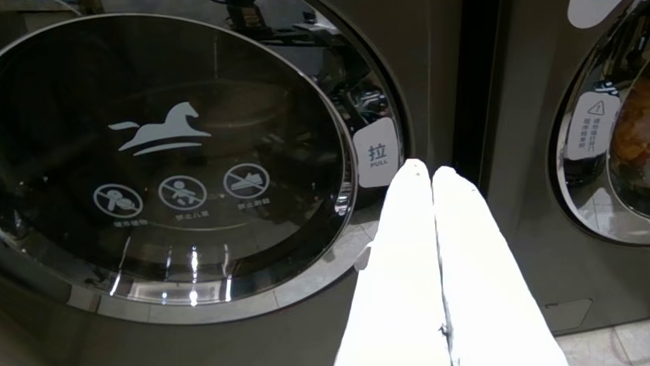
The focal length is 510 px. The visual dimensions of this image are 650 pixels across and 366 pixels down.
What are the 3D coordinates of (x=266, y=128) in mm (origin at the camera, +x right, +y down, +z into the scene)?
(-64, -60, 588)

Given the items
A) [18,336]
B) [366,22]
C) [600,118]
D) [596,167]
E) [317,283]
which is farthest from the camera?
[18,336]

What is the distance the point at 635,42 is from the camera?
53.7 centimetres

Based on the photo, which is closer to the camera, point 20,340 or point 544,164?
point 544,164

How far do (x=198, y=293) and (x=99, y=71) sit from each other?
34.8 cm

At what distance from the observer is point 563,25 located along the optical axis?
0.519 meters

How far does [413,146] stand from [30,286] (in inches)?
21.35

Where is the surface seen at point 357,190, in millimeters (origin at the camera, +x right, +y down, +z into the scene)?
(41, 10, 653)

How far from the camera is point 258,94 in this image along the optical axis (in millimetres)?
558

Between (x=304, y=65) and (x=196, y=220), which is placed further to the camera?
(x=196, y=220)

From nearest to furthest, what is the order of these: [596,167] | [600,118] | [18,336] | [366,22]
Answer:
[366,22], [600,118], [596,167], [18,336]

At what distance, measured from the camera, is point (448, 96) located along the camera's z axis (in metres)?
0.603

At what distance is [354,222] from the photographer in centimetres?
68.8

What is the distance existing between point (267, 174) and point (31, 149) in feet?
0.806

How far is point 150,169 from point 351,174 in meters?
0.231

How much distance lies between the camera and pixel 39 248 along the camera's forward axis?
0.679 m

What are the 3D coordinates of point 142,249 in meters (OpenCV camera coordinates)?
(-0.235, 0.087, 0.695)

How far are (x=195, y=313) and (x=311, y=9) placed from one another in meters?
0.485

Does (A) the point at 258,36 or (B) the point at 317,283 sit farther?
(B) the point at 317,283

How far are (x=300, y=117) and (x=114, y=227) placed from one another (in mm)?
277

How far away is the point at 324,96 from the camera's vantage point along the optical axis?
561mm

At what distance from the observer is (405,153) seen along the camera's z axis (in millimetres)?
625

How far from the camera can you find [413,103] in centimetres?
58.1
